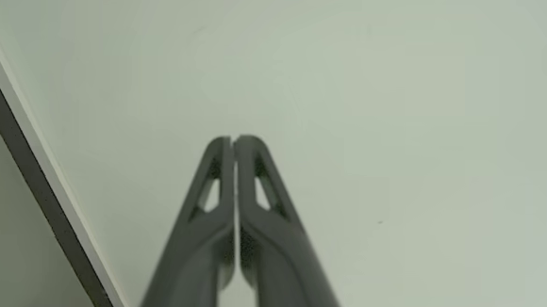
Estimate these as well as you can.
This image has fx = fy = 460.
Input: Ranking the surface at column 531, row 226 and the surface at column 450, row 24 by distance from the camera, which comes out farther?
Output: I think the surface at column 531, row 226.
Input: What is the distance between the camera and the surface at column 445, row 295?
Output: Its depth is about 93.4 cm.
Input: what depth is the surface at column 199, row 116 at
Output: I'd estimate 72.0 cm.
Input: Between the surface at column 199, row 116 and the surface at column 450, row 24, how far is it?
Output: About 38.5 cm.
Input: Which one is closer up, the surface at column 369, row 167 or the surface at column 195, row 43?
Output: The surface at column 195, row 43 is closer to the camera.
